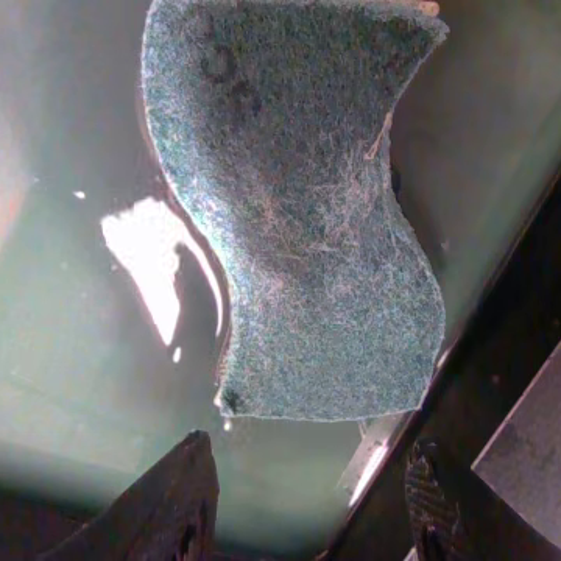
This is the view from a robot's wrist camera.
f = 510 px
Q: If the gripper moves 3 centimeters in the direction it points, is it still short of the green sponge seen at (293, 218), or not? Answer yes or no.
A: yes
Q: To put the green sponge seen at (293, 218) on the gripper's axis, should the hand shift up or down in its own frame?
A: up
